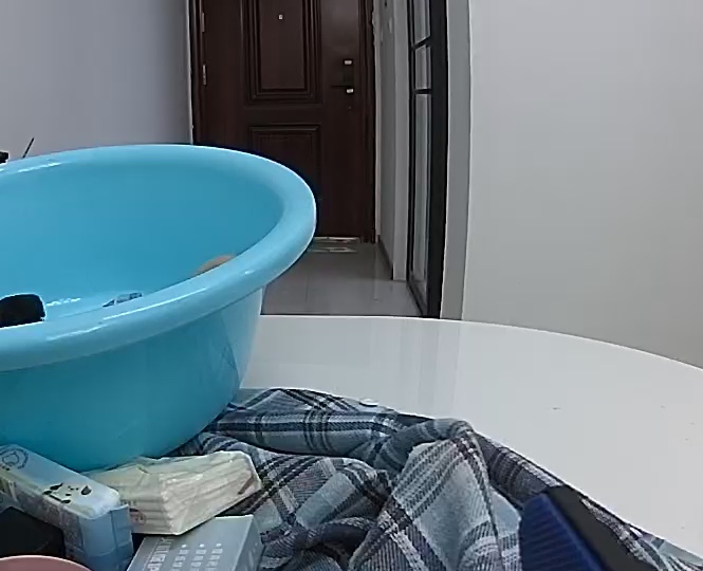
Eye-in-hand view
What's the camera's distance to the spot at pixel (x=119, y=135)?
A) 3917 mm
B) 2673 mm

B)

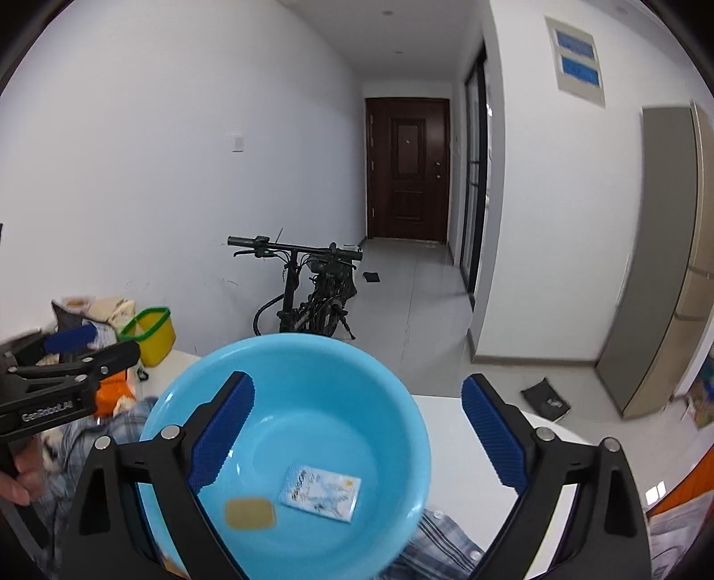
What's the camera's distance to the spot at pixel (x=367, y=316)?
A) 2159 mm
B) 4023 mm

A)

